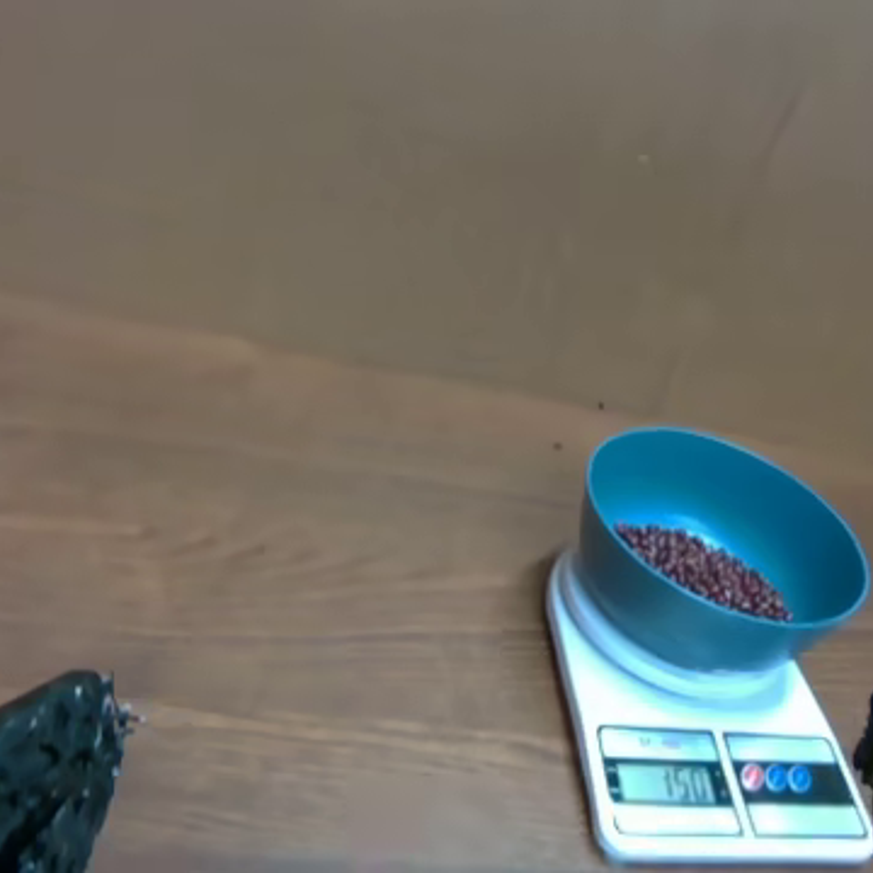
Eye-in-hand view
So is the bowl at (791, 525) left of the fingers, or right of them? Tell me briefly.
Hmm, right.
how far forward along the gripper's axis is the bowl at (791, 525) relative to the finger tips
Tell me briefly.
0.357 m in the pointing direction.
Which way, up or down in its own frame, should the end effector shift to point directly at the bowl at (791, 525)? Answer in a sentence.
Go down.
